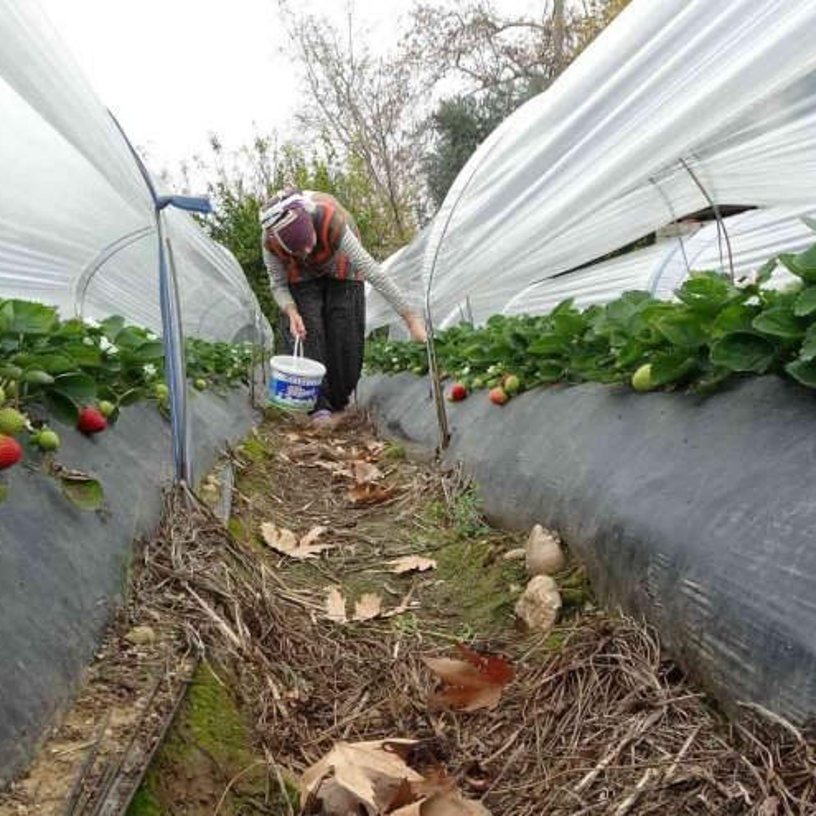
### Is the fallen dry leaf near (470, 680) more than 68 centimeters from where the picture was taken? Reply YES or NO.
YES.

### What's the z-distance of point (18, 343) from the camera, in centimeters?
Maybe 155.7 centimeters.

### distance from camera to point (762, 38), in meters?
Somewhere near 1.398 meters.

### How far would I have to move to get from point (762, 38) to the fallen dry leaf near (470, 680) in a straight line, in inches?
Just about 39.6 inches.

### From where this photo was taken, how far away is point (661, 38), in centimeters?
153.2 centimeters, roughly.

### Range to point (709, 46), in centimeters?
That's 147.3 centimeters.

